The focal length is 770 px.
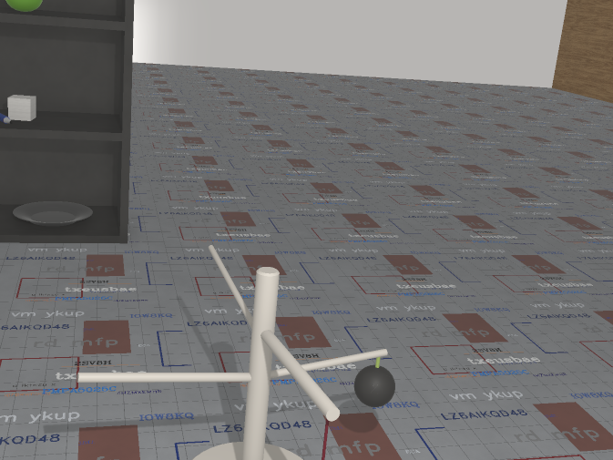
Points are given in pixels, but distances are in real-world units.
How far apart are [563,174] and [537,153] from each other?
0.339 meters

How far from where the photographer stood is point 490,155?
2.673 m

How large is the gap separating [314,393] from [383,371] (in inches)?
7.67

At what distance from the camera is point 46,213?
5.013ft

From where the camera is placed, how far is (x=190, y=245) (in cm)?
148.2

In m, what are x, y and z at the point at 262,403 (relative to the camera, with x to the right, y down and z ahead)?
(-0.042, 0.167, 0.741)

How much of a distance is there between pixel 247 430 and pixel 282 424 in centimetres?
16.2

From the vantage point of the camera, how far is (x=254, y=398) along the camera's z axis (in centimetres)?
73.8

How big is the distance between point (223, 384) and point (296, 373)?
14.16 inches

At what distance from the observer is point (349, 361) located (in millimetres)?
775

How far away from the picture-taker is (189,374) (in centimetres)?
70.9

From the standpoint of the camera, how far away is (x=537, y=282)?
1462 mm

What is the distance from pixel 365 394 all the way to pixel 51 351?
46.8cm

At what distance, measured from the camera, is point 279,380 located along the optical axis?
3.303ft

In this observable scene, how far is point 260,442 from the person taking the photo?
2.477ft

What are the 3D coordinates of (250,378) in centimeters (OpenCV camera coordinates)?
(-5.4, 14.2, 73.4)

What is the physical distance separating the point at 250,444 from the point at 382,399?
0.140 metres

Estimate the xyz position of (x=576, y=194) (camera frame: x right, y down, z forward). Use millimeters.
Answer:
(771, -102, 2209)
